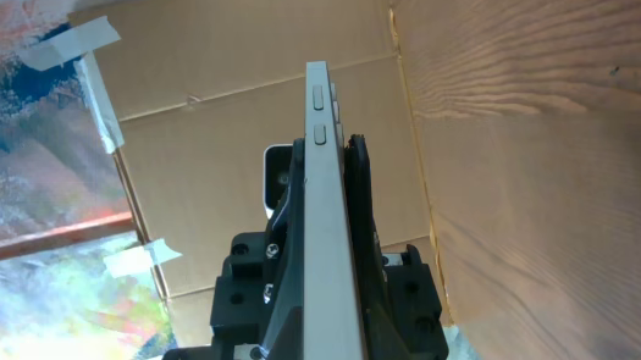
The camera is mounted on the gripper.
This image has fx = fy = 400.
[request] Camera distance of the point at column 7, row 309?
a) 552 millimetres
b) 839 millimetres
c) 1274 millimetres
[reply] b
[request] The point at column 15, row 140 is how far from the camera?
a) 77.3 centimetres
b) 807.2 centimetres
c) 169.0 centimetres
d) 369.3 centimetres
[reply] a
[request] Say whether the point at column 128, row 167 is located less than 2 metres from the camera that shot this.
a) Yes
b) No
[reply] a
